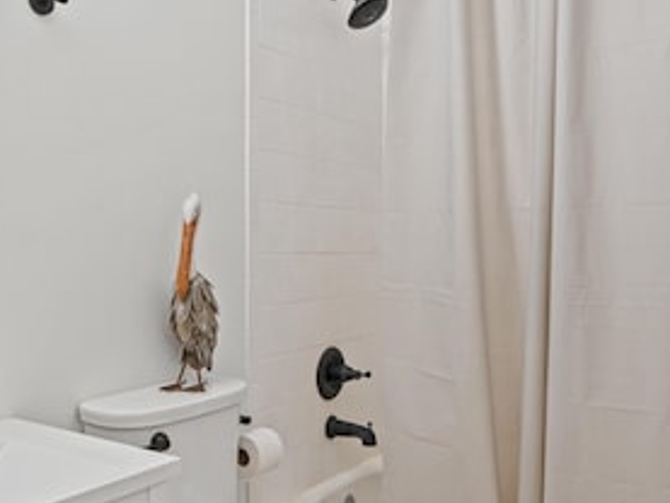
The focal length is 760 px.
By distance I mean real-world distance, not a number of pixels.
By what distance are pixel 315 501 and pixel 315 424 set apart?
8.8 inches

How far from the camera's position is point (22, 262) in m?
1.41

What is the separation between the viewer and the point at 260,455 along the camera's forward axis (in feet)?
5.66

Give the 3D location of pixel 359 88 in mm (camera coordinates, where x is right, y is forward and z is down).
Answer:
(71, 2425, -518)

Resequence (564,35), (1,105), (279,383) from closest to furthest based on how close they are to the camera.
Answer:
(1,105) → (564,35) → (279,383)

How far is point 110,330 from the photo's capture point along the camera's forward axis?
1578 mm

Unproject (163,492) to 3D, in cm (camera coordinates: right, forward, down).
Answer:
(-26, 113, 36)

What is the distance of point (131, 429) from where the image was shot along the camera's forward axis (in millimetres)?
1438

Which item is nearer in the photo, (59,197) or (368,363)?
(59,197)

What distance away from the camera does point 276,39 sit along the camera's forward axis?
2082 millimetres

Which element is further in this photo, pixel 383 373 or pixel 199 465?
pixel 383 373

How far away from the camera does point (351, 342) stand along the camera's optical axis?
7.84 ft

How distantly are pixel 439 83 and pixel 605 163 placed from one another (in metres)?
0.46

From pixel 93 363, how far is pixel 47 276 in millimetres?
208

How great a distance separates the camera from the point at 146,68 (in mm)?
1678

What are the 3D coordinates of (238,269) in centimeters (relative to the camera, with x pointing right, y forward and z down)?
(-25, 194, 5)

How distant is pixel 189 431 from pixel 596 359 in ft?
2.95

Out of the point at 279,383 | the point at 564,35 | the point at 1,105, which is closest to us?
the point at 1,105

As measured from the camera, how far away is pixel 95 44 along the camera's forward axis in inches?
61.4

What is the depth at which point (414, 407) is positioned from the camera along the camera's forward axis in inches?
77.0

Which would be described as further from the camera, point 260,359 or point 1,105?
point 260,359

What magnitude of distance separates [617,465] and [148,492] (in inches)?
42.6

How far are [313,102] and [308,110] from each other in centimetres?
4
